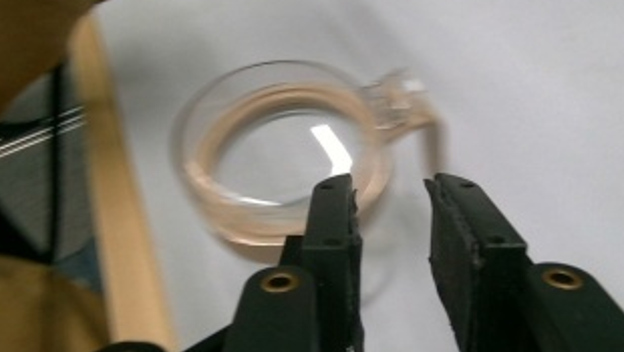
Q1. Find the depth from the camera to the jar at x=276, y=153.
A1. Its depth is about 0.292 m.

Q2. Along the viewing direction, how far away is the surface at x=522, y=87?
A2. The surface at x=522, y=87 sits about 0.286 m away.

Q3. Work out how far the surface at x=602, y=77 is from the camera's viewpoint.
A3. Approximately 0.278 m.

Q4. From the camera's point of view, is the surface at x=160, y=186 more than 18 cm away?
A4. yep

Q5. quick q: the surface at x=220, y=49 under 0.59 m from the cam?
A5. yep

